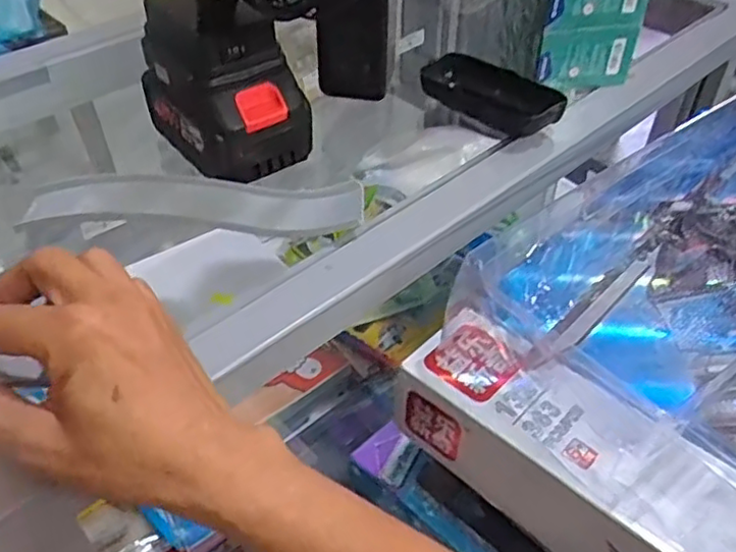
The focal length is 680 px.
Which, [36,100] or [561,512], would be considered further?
[36,100]

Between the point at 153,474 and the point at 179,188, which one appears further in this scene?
the point at 179,188

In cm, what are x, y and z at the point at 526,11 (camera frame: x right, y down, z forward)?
(12.6, -21.0, 54.0)

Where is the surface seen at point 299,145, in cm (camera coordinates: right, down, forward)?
(-4.6, -8.8, 45.7)

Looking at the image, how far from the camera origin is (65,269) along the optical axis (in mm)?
292

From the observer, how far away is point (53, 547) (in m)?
0.369

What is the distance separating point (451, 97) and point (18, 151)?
241.4cm

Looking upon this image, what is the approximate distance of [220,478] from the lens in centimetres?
27.0

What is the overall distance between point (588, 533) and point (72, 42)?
21.97 inches

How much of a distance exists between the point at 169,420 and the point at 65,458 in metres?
0.041

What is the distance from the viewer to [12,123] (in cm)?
243.0

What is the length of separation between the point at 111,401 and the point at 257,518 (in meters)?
0.073

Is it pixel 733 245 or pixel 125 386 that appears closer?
pixel 125 386

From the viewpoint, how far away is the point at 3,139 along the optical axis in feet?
8.024

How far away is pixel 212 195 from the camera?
0.436 m

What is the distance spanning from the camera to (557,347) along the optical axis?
0.422 meters

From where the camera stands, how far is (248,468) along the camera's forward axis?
277mm

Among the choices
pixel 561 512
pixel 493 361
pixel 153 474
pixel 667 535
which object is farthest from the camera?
pixel 493 361

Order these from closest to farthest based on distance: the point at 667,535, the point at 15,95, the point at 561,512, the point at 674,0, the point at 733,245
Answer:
the point at 667,535, the point at 561,512, the point at 733,245, the point at 674,0, the point at 15,95

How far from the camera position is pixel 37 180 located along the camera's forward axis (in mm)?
2555

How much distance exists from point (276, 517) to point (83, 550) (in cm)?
17.2

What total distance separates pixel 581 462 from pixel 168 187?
0.298 metres

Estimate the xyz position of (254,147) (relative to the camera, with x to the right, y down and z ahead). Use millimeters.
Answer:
(-73, -83, 435)
